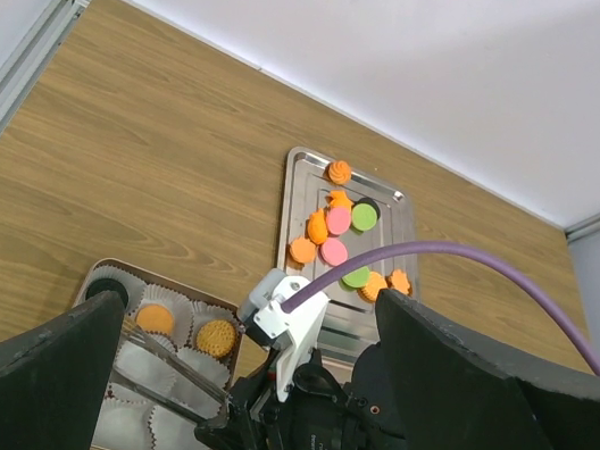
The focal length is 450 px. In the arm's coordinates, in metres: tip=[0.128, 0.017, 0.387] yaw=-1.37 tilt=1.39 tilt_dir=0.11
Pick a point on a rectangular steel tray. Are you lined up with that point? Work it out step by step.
Rectangular steel tray: pixel (194, 294)
Spot straight below the gripper: (107, 422)
Offset right in the image ≈ 0.076 m
Offset up in the image ≈ 0.139 m
Image right, in the arm's axes = (cos(yaw), sin(yaw)) = (cos(-1.37), sin(-1.37)) = (0.199, -0.980)
Image up, in the arm's axes = (-sin(yaw), cos(yaw)) = (0.980, 0.199)
Move = offset right × image right + offset up × image up = 0.076 × (0.199, -0.980) + 0.139 × (0.980, 0.199) = (0.151, -0.047) m
Target = tip + move = (0.128, 0.017) + (0.151, -0.047) = (0.279, -0.030) m
Length of the move = √(0.151² + (-0.047)²) = 0.158 m
Lined up (within 0.02 m)? 0.158 ≥ 0.02, so no
